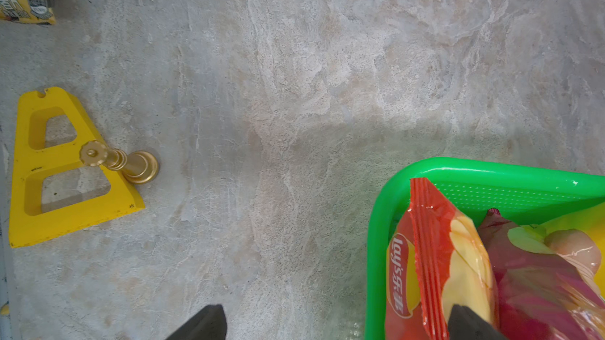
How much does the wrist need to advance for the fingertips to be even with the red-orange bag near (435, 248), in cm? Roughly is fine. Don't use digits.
Three centimetres.
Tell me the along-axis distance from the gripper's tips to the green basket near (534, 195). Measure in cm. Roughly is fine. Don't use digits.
Fourteen centimetres.
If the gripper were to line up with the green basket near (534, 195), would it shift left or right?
Right.
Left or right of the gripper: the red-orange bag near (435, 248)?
Right.
